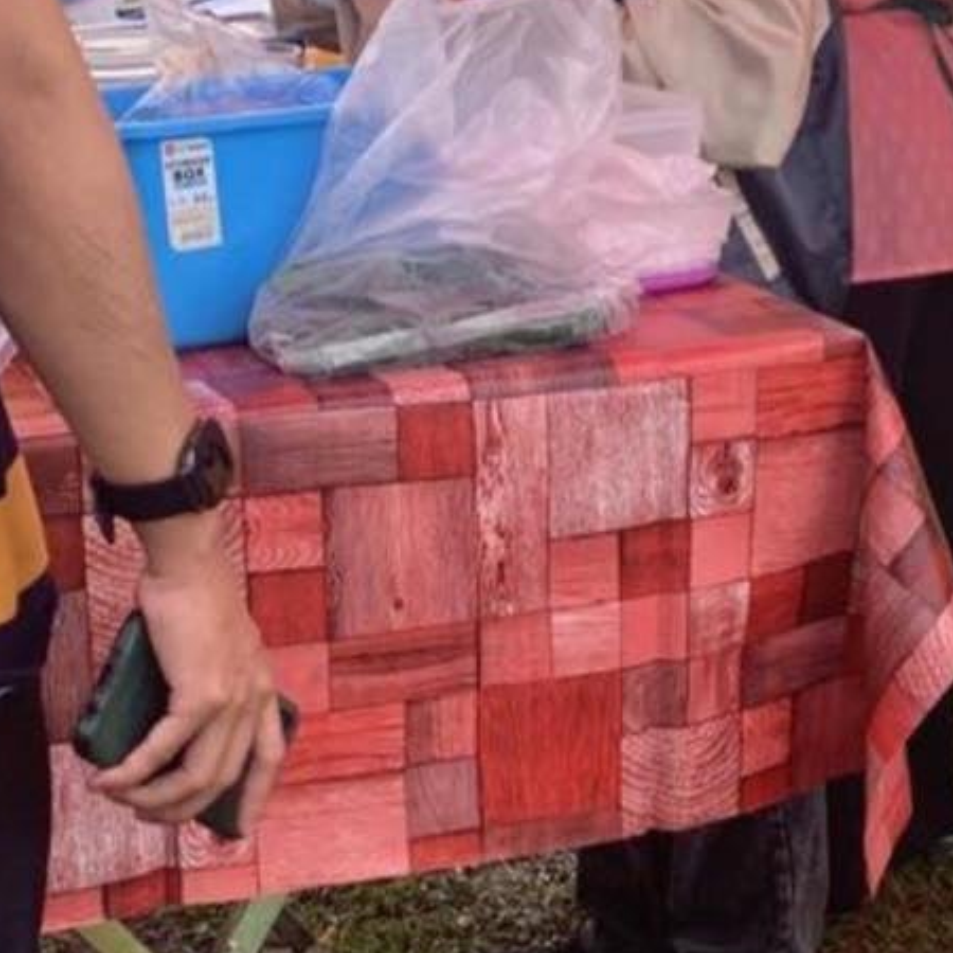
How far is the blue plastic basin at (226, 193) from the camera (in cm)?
176.5
